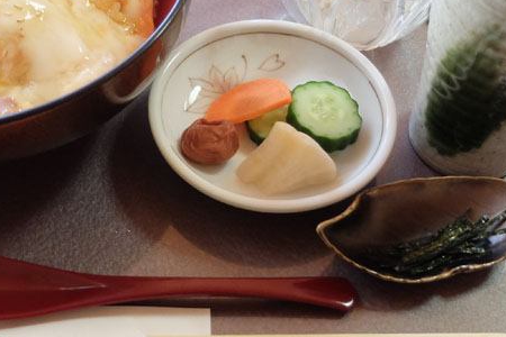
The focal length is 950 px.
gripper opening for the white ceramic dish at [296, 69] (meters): 0.115
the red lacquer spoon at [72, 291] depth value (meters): 0.373
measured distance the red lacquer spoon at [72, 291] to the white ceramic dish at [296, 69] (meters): 0.160
